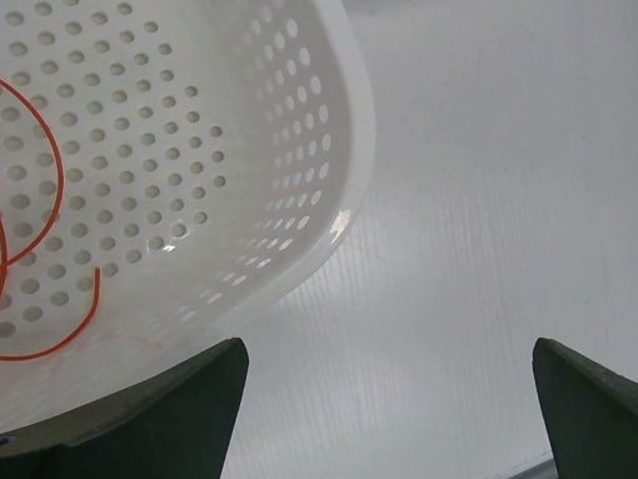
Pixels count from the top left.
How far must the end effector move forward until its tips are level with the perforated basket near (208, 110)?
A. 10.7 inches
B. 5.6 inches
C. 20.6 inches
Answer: B.
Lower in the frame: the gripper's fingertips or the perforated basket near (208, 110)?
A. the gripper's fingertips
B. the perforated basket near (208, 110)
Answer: A.
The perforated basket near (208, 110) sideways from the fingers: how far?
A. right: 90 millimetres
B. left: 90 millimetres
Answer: B.
